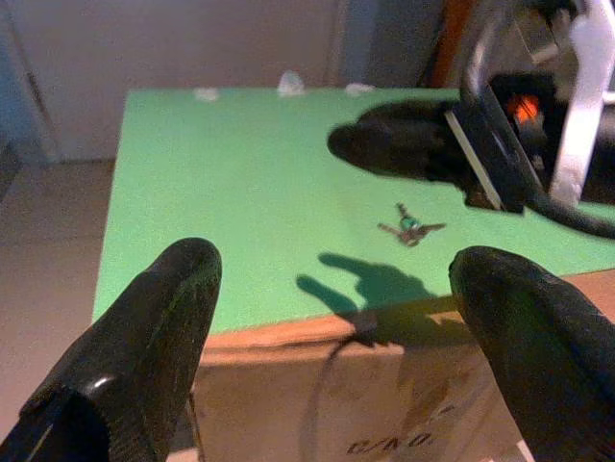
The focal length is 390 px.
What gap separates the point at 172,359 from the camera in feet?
0.230

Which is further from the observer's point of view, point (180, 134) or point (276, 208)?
point (180, 134)

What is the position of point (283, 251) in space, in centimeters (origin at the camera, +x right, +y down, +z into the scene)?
(-2.2, 1.6, 35.1)

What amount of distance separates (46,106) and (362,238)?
3.409 feet

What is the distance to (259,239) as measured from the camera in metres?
0.360

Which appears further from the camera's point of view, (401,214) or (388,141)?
(401,214)

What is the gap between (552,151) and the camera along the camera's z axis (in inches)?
5.49

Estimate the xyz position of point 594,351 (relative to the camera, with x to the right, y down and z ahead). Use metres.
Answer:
(0.045, 0.019, 0.061)

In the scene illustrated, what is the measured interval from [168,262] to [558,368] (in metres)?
0.076

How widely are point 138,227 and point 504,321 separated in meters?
0.343

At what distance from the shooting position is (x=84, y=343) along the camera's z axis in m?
0.061

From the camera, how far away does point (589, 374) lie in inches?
2.33

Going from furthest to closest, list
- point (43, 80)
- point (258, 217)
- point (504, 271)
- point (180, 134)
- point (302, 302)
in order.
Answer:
point (43, 80), point (180, 134), point (258, 217), point (302, 302), point (504, 271)

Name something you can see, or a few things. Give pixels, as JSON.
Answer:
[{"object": "cardboard box", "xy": [318, 404]}]

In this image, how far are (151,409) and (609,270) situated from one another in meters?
0.477

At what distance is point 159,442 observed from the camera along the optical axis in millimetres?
68

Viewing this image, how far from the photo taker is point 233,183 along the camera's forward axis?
1.385 feet

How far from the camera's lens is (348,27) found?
3.550ft
